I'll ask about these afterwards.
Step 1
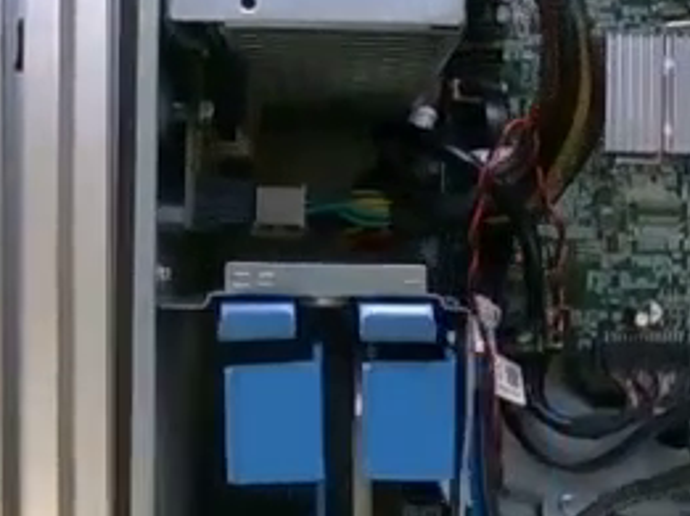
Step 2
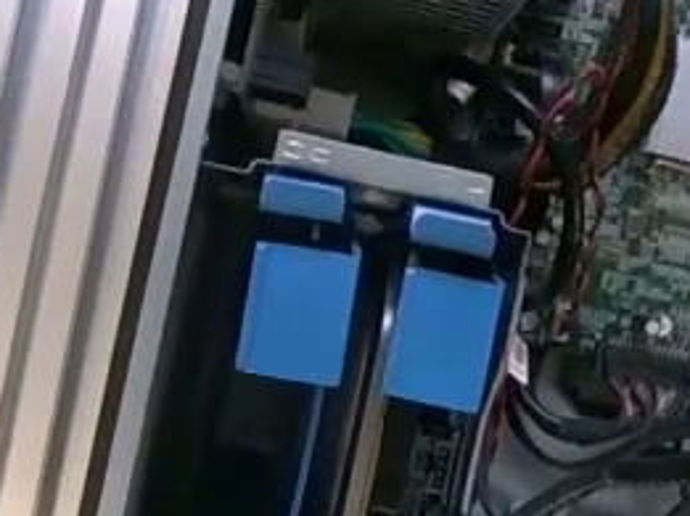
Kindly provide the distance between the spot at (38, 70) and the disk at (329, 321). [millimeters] 193 mm.
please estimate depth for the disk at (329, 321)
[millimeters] 206 mm.
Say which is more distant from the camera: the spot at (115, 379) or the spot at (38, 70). The spot at (38, 70).
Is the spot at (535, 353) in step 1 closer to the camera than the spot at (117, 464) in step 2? No.
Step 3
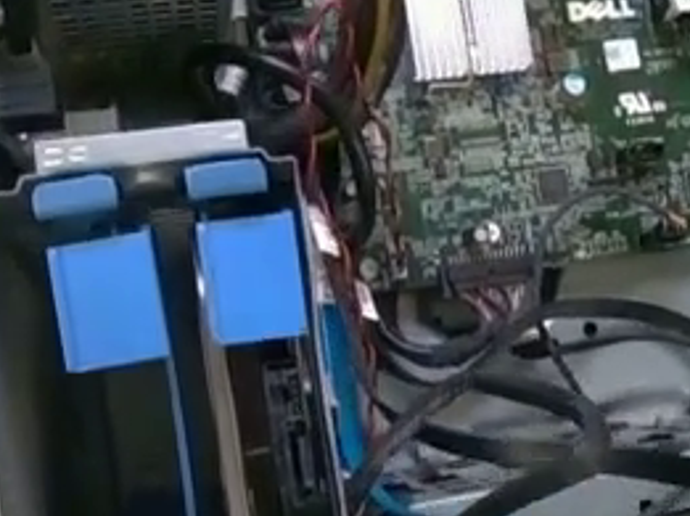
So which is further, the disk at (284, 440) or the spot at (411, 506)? The spot at (411, 506).
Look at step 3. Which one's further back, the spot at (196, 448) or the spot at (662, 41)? The spot at (662, 41).
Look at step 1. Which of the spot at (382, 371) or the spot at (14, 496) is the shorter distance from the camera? The spot at (382, 371).
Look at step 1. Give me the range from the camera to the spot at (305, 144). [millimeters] 359 mm.
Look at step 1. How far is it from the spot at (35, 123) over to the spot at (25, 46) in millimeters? 28 mm.
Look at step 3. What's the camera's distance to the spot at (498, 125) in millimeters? 377 mm.
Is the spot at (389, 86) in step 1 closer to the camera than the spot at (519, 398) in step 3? Yes.
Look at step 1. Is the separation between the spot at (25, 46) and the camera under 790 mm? Yes.
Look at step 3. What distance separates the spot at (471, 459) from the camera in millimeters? 357 mm.
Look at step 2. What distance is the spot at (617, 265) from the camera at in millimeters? 350 mm.
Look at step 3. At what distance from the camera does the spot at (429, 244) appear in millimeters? 368 mm.
